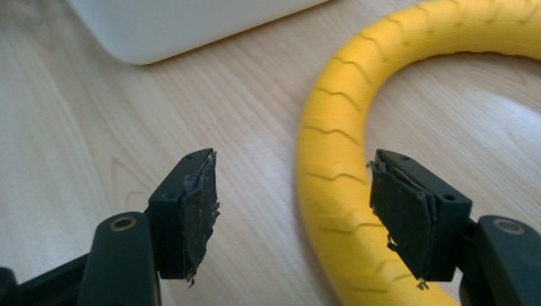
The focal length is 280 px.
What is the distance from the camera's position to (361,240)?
125 millimetres

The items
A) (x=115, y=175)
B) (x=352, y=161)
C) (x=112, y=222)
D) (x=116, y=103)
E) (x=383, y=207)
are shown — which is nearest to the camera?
(x=112, y=222)

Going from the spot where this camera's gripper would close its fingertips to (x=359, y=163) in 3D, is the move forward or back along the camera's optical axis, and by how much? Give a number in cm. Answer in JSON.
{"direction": "forward", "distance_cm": 3.3}

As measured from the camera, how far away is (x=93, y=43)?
249mm

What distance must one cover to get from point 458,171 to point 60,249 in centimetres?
25.8

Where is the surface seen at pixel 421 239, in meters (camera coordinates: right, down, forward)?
(0.039, 0.022, 0.071)

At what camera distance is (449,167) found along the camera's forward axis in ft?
0.605

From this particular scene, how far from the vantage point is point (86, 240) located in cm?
17.0

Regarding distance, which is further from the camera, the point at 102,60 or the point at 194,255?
the point at 102,60

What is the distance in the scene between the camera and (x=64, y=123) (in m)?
0.210

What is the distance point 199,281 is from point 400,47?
195mm

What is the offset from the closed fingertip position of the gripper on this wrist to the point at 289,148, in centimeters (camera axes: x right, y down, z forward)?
(0.4, -0.9, 8.2)

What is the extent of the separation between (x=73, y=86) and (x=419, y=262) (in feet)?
0.877

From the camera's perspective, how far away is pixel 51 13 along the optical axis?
269 millimetres

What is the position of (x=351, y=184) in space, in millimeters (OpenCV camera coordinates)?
(40, 16, 137)

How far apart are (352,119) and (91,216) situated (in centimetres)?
17.4

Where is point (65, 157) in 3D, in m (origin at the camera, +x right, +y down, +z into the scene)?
(-0.146, 0.003, 0.197)

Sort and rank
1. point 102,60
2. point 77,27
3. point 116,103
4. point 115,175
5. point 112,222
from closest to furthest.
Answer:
point 112,222 → point 115,175 → point 116,103 → point 102,60 → point 77,27

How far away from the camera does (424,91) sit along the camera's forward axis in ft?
0.698

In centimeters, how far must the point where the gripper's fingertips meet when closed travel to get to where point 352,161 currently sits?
4.7

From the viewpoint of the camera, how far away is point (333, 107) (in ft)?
0.518

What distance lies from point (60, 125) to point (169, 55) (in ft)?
0.322

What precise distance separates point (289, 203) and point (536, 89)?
20.9 cm

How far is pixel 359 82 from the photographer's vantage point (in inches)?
6.58

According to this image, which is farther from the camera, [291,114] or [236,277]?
[291,114]

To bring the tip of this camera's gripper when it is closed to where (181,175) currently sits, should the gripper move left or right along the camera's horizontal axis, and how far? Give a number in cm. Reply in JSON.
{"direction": "left", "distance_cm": 3.4}

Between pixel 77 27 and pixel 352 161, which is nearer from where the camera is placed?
pixel 352 161
